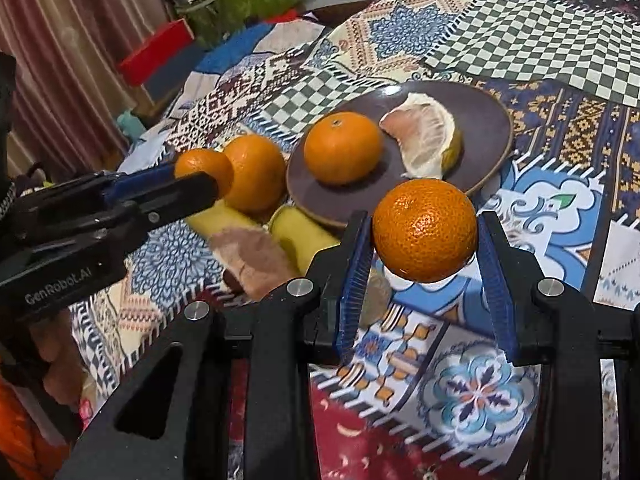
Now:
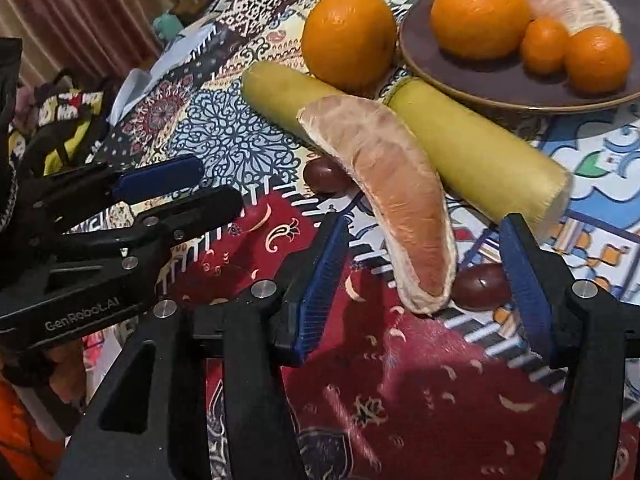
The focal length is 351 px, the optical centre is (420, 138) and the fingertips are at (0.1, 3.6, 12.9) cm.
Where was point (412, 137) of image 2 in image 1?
[282, 254]
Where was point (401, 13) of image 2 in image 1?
[295, 143]
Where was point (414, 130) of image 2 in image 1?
[286, 248]
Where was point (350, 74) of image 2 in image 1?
[251, 202]
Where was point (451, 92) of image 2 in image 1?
[313, 217]
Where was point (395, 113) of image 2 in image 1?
[272, 237]
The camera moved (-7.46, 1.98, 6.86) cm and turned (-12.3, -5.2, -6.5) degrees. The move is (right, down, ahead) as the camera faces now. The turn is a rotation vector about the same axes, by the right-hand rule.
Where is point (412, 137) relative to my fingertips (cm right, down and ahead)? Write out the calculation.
Match in image 1: (282, 254)
Lens distortion: too large to triangulate
Estimated depth ~ 16.3 cm
Right of the camera = (x - centre x) * depth / focal length = (412 - 420) * 16.3 / 351 = -0.4 cm
Down from the camera = (y - centre y) * depth / focal length = (137 - 138) * 16.3 / 351 = 0.0 cm
Offset = (right, down, depth) - fingertips = (-0.4, 0.0, 16.3) - (0.1, 3.6, 12.9) = (-0.5, -3.6, 3.4) cm
Would the fingertips close on that exact spot? no
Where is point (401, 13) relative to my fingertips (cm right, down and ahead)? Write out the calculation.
Match in image 1: (295, 143)
Lens distortion: too large to triangulate
Estimated depth ~ 27.6 cm
Right of the camera ~ -1.6 cm
Down from the camera ~ -10.2 cm
Offset = (right, down, depth) - fingertips = (-1.6, -10.2, 27.6) - (0.1, 3.6, 12.9) = (-1.7, -13.8, 14.7) cm
Would the fingertips close on that exact spot? no
